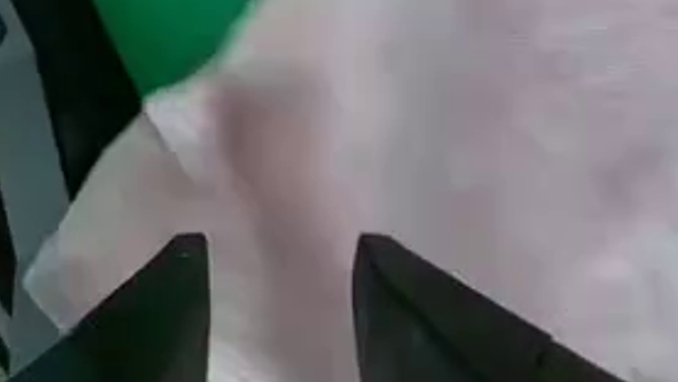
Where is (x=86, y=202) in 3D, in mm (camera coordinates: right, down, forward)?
(-51, 2, 154)

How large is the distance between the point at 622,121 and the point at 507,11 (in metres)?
0.03

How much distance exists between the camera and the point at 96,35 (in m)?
0.17

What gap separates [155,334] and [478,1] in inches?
3.84

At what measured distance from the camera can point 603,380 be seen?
0.07m

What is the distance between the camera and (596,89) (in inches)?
5.98

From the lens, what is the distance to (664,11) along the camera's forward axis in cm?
14.6

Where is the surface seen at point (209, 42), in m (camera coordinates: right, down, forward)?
(-0.029, -0.033, 0.171)

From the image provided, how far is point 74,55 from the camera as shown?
0.16 meters

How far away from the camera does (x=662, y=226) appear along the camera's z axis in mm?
159

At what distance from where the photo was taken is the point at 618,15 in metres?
0.15

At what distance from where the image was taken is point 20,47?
0.505 feet

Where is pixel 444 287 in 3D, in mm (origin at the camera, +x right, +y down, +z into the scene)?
(11, 10, 90)

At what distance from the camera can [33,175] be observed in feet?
0.51
